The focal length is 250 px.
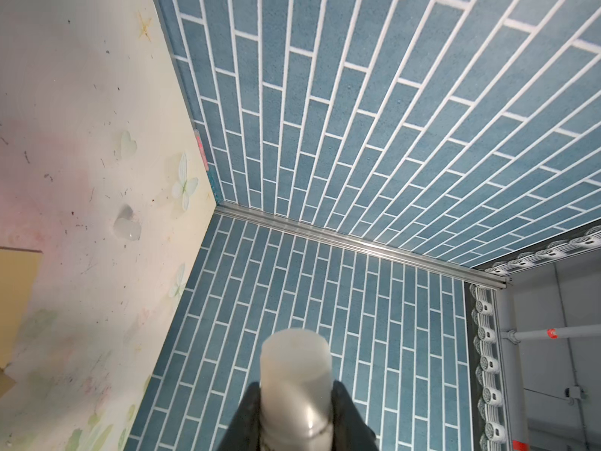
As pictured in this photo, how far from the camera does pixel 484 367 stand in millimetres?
720

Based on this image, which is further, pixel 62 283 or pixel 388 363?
pixel 388 363

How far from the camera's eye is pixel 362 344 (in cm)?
69.8

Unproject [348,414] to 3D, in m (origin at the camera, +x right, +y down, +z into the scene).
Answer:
(0.014, 0.052, 0.071)

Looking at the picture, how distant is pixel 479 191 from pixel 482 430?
1.977 ft

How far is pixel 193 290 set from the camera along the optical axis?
2.289 ft

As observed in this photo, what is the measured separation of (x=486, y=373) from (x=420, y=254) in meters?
0.360

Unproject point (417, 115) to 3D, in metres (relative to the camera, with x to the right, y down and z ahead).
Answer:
(0.189, -0.164, 0.431)

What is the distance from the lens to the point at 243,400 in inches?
3.08

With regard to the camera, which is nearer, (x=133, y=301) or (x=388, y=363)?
(x=133, y=301)

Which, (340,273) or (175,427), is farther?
(340,273)

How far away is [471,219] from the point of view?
0.613 meters

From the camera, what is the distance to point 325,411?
73mm

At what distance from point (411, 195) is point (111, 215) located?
22.40 inches

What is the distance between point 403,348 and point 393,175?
18.37 inches

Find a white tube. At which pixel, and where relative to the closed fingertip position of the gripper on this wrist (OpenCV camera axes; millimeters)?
[297, 363], offset (2, -20, -18)

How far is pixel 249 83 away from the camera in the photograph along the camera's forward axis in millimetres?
449

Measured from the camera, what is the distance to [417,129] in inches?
17.75
